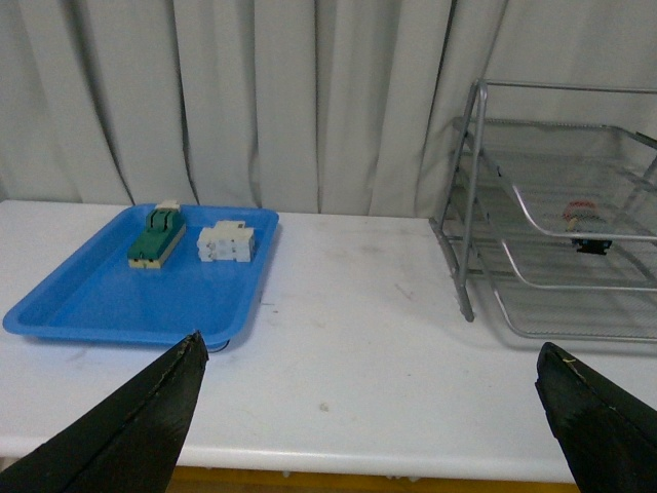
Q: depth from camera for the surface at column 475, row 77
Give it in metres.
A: 0.602 metres.
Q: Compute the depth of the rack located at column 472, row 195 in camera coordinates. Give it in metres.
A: 0.529 metres.
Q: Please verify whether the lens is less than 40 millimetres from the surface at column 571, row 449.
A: No.
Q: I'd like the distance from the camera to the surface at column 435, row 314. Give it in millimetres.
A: 521 millimetres.
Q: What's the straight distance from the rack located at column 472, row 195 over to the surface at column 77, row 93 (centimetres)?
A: 61.9 centimetres.
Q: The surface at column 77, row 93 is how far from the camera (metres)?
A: 0.640 metres.
